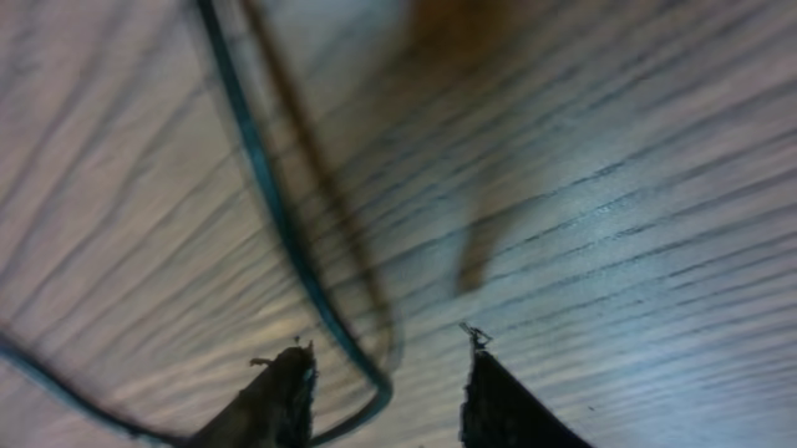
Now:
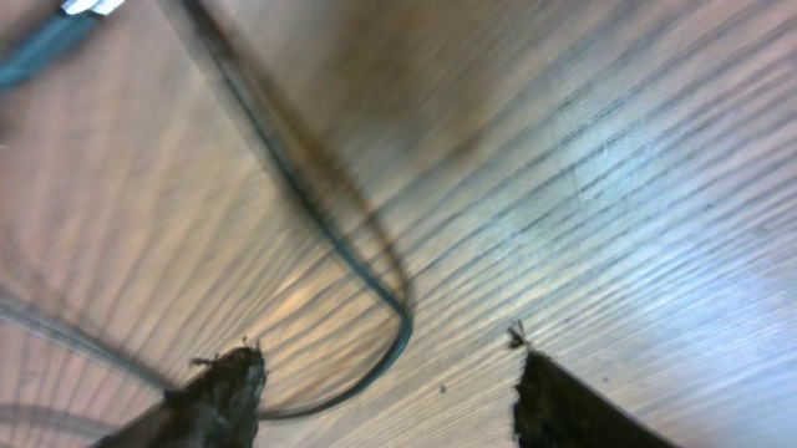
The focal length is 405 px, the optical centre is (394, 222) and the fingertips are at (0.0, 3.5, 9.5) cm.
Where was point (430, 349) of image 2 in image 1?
[424, 410]
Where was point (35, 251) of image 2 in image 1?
out of view
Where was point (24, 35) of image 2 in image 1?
out of view
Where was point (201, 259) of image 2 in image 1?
[164, 261]
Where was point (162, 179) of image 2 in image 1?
[139, 153]
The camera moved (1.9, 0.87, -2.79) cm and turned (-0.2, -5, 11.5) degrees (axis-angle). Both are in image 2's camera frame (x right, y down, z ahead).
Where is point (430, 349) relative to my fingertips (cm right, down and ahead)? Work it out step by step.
Same point in image 1: (424, 410)
Lens distortion: small
With the camera's turn undone = (424, 410) rotated by (0.2, 5, -11.5) degrees = (497, 398)
Parallax in x = 497 - 430 = 67 px
Pixels from centre = 497 - 394 = 103 px
Depth = (focal length * move right - pixels from centre * move ahead) / parallax = (405 * 1.9 - 103 * (-2.79)) / 67 = (769.5 - (-287.37)) / 67 = 1056.87 / 67 = 15.8 cm
Right of the camera = (x - centre x) * depth / focal length = (430 - 394) * 15.8 / 405 = 1.4 cm
Down from the camera = (y - centre y) * depth / focal length = (349 - 222) * 15.8 / 405 = 5.0 cm
From the fingertips = (right, down, depth) - fingertips = (1.4, 5.0, 15.8) - (0.0, 3.5, 9.5) = (1.4, 1.5, 6.3) cm
Between the fingers? no
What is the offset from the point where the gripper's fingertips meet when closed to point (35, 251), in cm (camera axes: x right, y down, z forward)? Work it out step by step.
Same point in image 1: out of view, so can't triangulate
Estimated depth: about 14.7 cm
Right of the camera: about -13.2 cm
Down from the camera: about 1.1 cm
From the fingertips = (right, down, depth) - fingertips = (-13.2, 1.1, 14.7) - (0.0, 3.5, 9.5) = (-13.2, -2.4, 5.2) cm
Between the fingers? no
